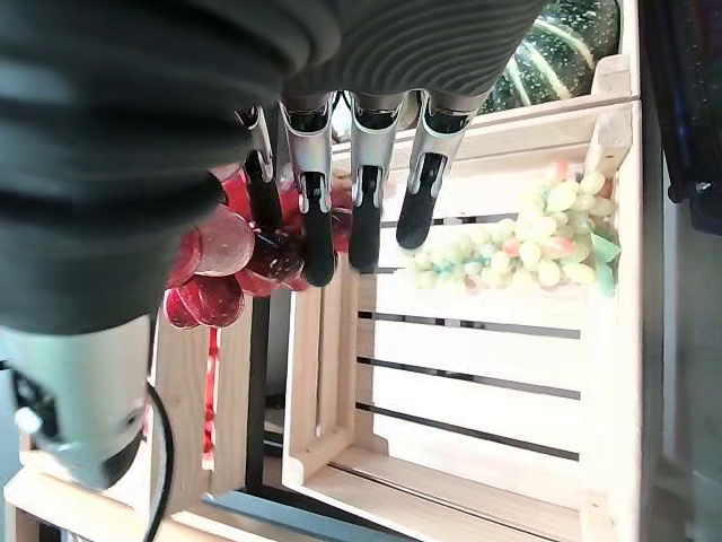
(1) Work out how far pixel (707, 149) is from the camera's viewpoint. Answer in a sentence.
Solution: The z-distance from the camera to pixel (707, 149) is 33.5 cm.
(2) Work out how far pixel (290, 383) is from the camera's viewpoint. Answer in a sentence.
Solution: The z-distance from the camera to pixel (290, 383) is 46.2 cm.
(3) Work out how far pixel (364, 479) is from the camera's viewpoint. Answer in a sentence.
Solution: The z-distance from the camera to pixel (364, 479) is 48.4 cm.
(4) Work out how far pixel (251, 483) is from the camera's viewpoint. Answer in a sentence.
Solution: The z-distance from the camera to pixel (251, 483) is 48.2 cm.
